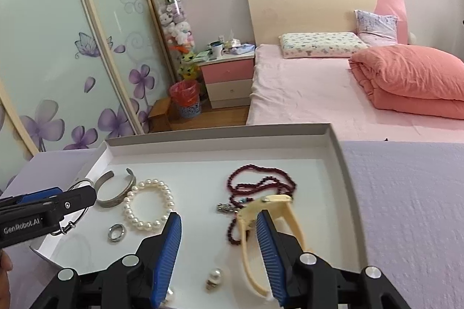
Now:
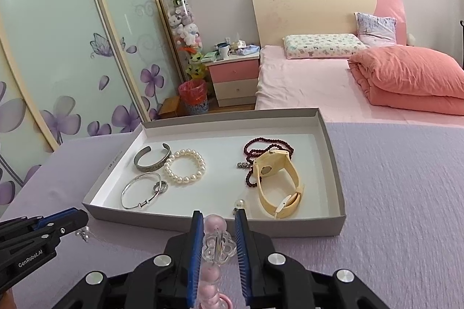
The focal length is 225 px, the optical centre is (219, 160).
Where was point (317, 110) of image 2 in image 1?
[328, 126]
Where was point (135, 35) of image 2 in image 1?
[124, 33]
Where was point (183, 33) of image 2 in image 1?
[174, 32]
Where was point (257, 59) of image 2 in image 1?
[252, 58]
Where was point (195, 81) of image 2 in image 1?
[187, 81]
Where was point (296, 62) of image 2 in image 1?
[294, 61]
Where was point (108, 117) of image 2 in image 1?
[94, 121]
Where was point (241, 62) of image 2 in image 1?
[235, 62]
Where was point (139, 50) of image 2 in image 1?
[128, 50]
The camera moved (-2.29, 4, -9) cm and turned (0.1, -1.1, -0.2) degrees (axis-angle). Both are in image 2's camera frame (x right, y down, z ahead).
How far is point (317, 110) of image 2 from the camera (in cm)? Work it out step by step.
Same point in image 1: (328, 126)
Lens distortion: too large to triangulate
Depth by eye ≈ 32.4 cm
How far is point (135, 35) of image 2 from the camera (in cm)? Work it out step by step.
Same point in image 1: (124, 33)
Lens distortion: too large to triangulate
Depth by eye ≈ 152.0 cm
